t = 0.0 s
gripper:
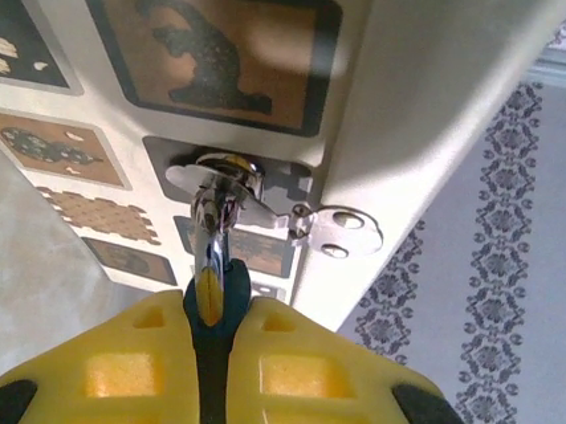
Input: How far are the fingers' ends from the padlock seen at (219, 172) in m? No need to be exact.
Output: Approximately 0.03m
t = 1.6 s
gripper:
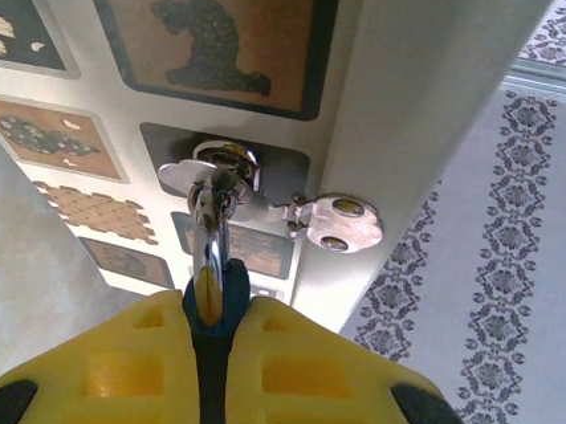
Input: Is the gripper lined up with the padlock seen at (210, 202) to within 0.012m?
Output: Nope
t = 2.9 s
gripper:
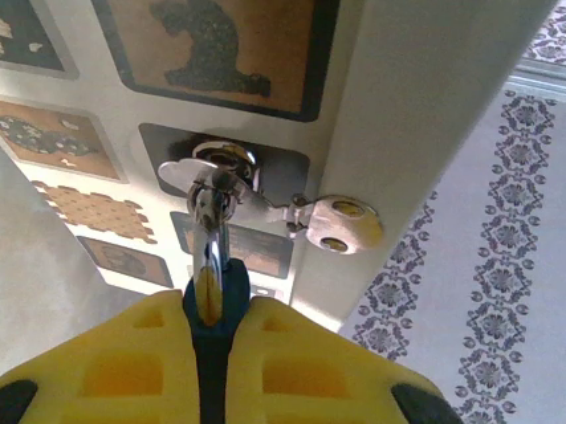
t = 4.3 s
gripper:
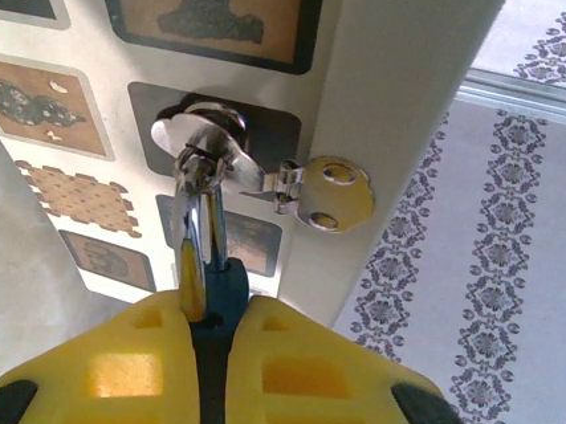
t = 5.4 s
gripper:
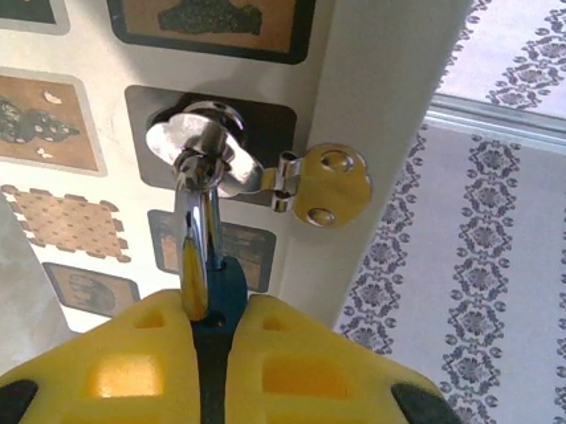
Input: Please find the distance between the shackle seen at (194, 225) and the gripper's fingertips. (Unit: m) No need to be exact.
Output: Approximately 0.02m
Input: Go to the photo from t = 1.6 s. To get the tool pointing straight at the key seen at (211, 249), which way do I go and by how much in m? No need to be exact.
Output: Left: 0.00m / up: 0.02m
